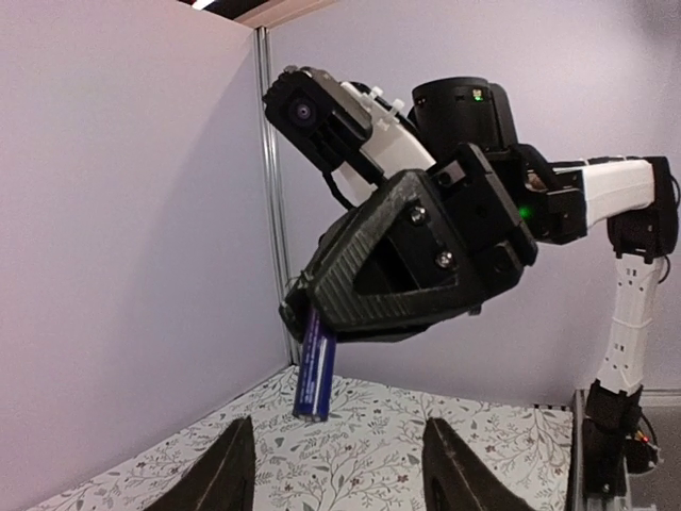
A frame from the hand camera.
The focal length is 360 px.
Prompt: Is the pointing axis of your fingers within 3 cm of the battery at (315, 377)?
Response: yes

